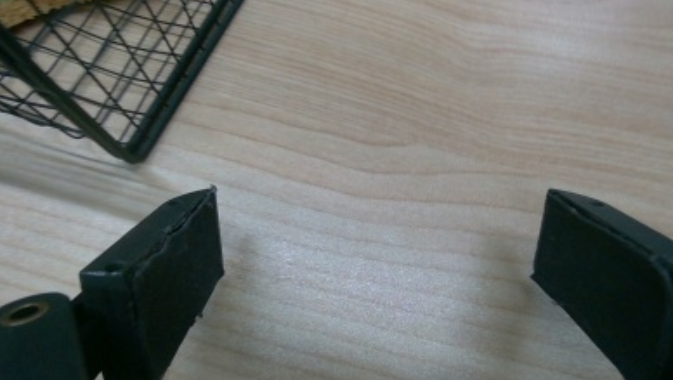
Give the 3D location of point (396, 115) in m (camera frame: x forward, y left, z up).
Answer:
(0.125, -0.020, 0.025)

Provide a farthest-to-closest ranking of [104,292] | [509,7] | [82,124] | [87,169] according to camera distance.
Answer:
1. [509,7]
2. [87,169]
3. [82,124]
4. [104,292]

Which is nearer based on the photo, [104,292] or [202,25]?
[104,292]

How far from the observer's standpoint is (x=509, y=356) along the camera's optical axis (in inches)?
3.79

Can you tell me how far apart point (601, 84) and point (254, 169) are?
12.5cm

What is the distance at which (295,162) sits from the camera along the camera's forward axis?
0.389 feet

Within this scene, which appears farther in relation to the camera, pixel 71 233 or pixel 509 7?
pixel 509 7

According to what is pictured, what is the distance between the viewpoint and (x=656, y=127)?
0.123 meters

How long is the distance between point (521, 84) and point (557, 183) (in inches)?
1.52

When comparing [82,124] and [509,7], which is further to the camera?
[509,7]

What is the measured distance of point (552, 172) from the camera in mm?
117

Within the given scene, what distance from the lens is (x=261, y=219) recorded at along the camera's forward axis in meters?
0.111

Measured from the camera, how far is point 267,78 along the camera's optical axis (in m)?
0.131

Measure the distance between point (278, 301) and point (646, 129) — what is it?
13.2 centimetres

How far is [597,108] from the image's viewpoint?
126mm

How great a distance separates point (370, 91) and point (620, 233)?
8.6 centimetres

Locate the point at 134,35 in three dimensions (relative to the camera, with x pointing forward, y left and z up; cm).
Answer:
(13.9, 7.4, 5.7)

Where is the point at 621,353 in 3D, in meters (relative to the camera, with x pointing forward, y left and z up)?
(0.067, -0.051, -0.029)

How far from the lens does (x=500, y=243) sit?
10.8 centimetres

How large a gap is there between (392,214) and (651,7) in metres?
0.140

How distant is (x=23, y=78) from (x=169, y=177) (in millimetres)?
44

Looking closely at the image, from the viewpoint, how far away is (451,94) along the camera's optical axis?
129 millimetres

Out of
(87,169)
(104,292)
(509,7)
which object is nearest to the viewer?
(104,292)
